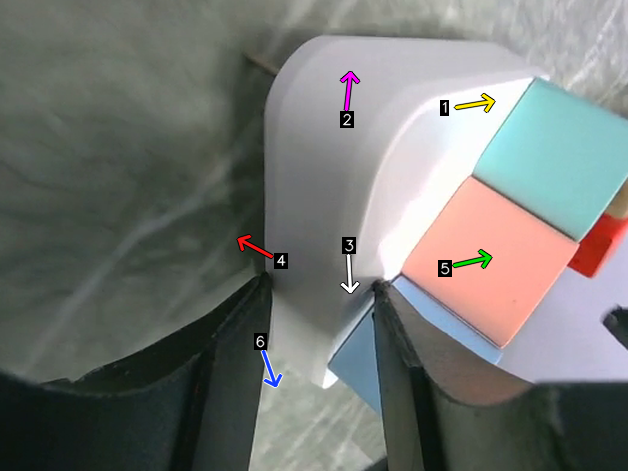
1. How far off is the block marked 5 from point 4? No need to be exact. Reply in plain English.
I get 8 cm.
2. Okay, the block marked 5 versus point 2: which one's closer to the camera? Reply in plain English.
Going with point 2.
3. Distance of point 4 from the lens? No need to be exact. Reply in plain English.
I'd estimate 15 cm.
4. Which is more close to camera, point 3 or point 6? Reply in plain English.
That's point 3.
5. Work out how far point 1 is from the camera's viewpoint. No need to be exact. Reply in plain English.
13 cm.
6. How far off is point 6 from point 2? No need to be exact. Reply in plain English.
roughly 16 cm
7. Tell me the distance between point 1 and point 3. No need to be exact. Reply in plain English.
I get 7 cm.
